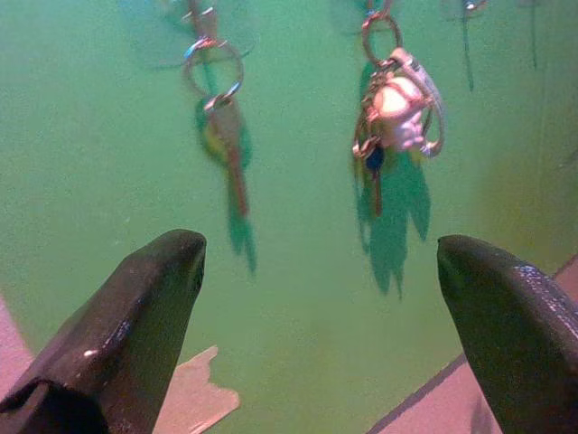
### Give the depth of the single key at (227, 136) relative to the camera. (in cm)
16 centimetres

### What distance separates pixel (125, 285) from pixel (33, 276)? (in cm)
9 centimetres

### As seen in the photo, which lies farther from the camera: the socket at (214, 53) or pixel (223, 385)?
not in the image

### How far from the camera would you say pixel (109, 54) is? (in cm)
13 centimetres

